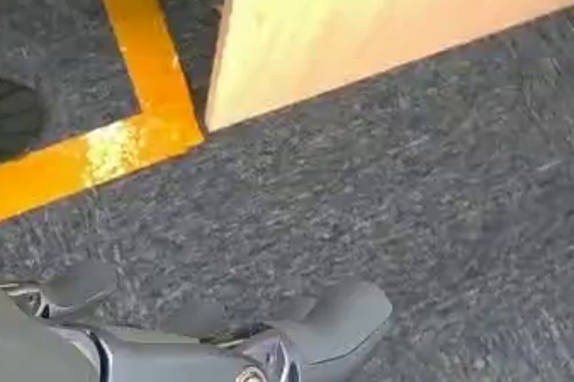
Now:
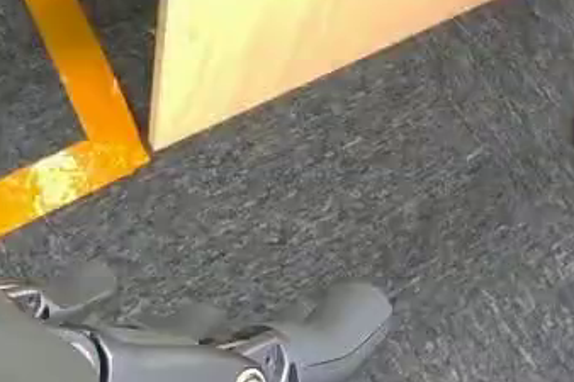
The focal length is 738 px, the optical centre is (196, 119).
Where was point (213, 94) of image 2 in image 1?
[276, 78]
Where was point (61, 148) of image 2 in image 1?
[115, 120]
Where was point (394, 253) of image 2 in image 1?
[451, 262]
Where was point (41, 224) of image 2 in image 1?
[87, 197]
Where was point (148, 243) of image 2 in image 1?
[194, 227]
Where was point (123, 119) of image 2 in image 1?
[180, 96]
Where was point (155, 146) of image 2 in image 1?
[211, 127]
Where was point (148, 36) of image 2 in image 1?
[214, 13]
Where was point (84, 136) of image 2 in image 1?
[138, 109]
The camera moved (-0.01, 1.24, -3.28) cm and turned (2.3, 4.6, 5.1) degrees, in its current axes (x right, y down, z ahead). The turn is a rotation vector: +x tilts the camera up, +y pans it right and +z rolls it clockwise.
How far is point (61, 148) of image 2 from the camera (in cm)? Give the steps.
Same point in image 1: (115, 120)
Lens distortion: small
Corrected for the turn = (115, 120) rotated by (-2.3, -4.6, -5.1) degrees = (56, 160)
Disparity in y = 160 - 148 = 12 px
Pixels from centre = 160 - 119 = 41 px
Depth = (focal length · move down - pixels from centre · move ahead) / disparity = (738 · 1.24 - 41 · (-3.28)) / 12 = (915.12 - (-134.48)) / 12 = 1049.6 / 12 = 87.5 cm
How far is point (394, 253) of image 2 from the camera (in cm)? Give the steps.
Same point in image 1: (451, 262)
Lens distortion: small
Corrected for the turn = (451, 262) rotated by (-2.3, -4.6, -5.1) degrees = (401, 269)
Disparity in y = 269 - 253 = 16 px
Pixels from centre = 269 - 119 = 150 px
Depth = (focal length · move down - pixels from centre · move ahead) / disparity = (738 · 1.24 - 150 · (-3.28)) / 16 = (915.12 - (-492)) / 16 = 1407.12 / 16 = 87.9 cm
